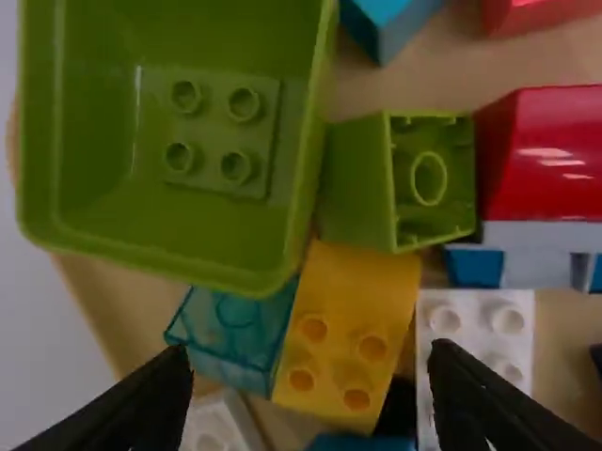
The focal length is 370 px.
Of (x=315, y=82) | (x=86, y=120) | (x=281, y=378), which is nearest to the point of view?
(x=315, y=82)

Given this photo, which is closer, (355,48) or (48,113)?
(48,113)

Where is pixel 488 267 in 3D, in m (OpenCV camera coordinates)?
(0.049, 0.011, 0.100)

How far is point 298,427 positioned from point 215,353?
49 millimetres

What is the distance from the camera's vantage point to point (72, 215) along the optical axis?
0.092 m

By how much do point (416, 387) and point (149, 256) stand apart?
0.089 meters

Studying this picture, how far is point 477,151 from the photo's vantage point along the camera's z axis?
9.6 centimetres

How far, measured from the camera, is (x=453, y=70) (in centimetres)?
10.5

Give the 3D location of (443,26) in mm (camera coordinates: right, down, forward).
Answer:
(38, -57, 103)

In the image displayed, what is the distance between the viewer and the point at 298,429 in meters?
0.132

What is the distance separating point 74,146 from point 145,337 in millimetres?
83

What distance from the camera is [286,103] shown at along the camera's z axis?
0.313 feet

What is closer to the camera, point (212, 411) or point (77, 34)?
point (77, 34)

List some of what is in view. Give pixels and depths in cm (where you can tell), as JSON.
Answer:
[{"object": "yellow block", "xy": [356, 330], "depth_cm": 10.6}, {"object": "white block", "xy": [475, 342], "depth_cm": 10.8}, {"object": "pale see-through block", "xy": [228, 340]}]

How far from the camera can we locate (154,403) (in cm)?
7.4

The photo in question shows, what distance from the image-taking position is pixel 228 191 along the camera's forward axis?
0.333ft

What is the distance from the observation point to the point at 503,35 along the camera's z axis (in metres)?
0.099

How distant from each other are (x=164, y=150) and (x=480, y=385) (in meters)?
0.095
